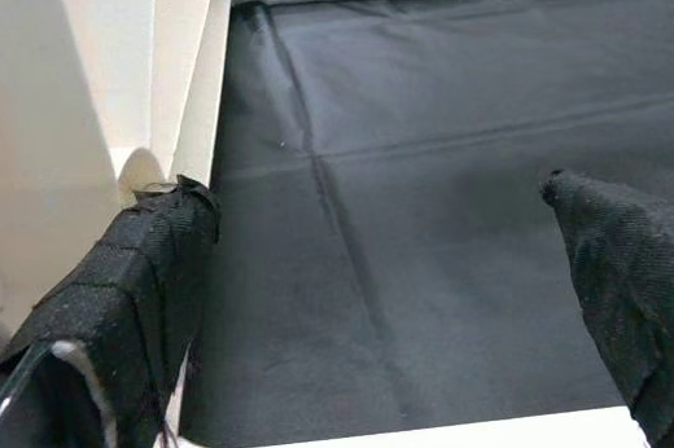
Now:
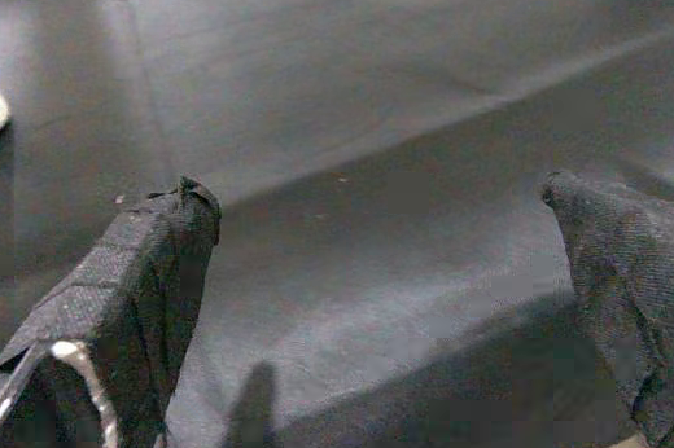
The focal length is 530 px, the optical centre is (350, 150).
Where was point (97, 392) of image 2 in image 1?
on the gripper
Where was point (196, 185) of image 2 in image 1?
on the gripper
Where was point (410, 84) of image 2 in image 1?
hidden
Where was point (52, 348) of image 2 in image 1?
on the gripper
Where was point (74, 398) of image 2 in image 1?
on the gripper
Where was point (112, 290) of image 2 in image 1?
on the gripper
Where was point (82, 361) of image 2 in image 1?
on the gripper
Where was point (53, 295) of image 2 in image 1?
on the gripper
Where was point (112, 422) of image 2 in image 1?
on the gripper
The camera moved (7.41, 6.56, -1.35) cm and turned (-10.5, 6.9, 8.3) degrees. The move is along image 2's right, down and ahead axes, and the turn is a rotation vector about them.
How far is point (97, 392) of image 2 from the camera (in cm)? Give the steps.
In image 1: it moves with the camera, so can't triangulate
Depth by eye ≈ 6.2 cm
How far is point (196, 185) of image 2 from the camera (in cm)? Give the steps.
In image 1: it moves with the camera, so can't triangulate
Depth by eye ≈ 10.0 cm
